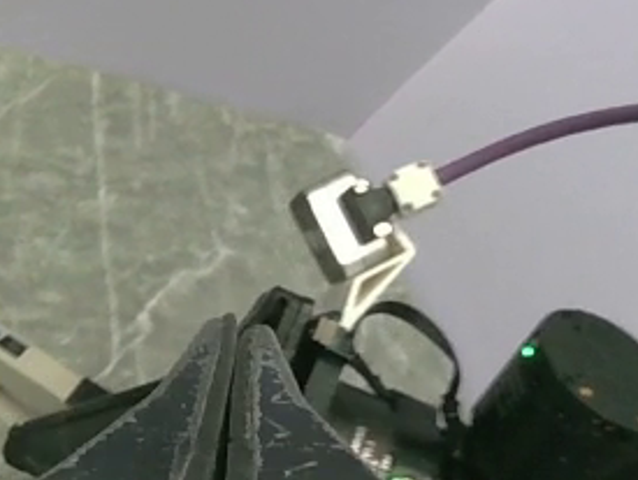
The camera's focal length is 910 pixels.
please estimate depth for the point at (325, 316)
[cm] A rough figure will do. ~34 cm
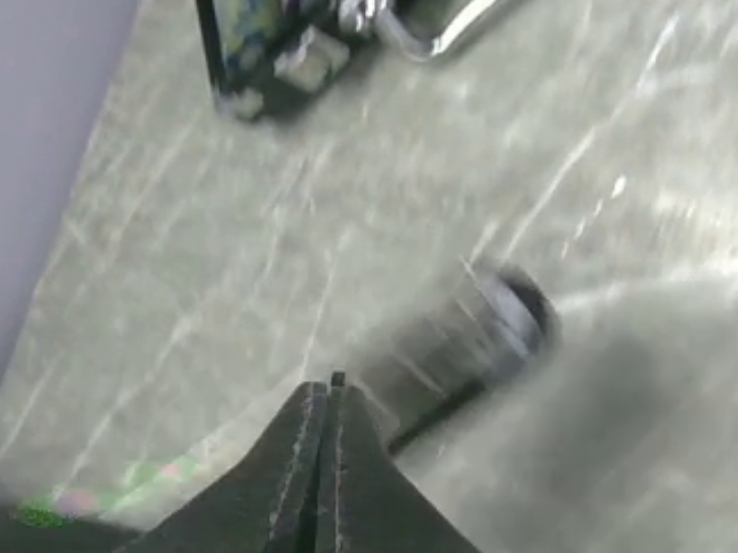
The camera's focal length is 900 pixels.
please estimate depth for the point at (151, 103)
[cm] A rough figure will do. ~56 cm
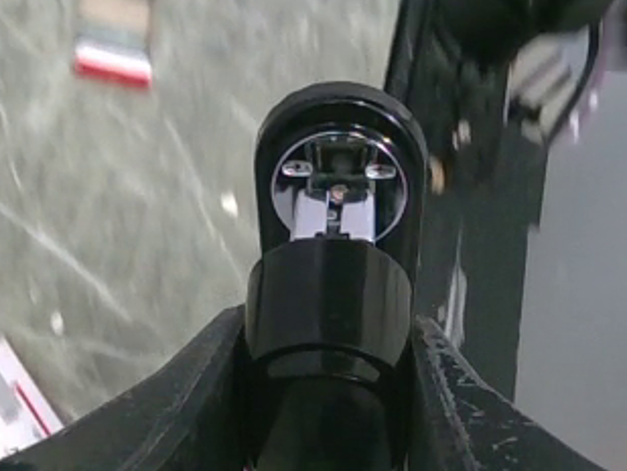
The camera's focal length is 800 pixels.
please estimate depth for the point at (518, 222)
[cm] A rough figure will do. ~50 cm
